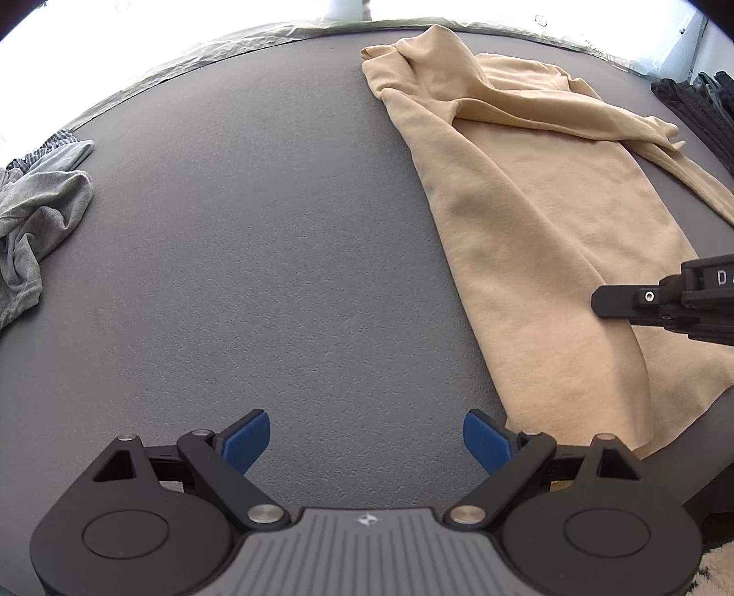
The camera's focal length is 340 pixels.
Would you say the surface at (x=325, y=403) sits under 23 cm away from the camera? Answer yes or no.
Yes.
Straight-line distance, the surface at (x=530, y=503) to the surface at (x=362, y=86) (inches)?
16.1 in.
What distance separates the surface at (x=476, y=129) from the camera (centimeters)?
26.3 cm.
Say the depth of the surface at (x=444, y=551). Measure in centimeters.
5.1 cm.
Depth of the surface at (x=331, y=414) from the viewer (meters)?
0.177 m.
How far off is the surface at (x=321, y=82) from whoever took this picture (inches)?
12.8 in.
